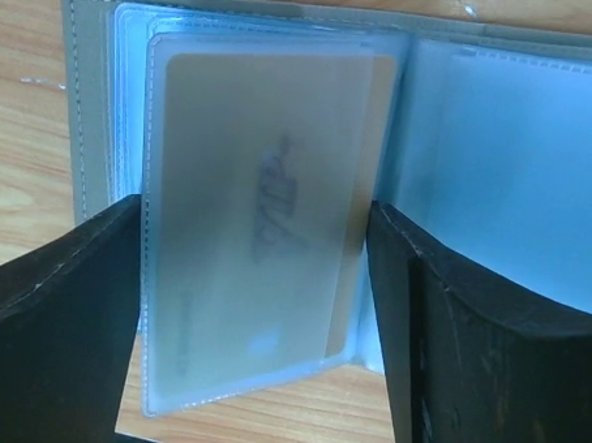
<question>Which of the card holder near (526, 133) and the tan credit card near (264, 155) sits nearer to my fingertips?</question>
<answer>tan credit card</answer>
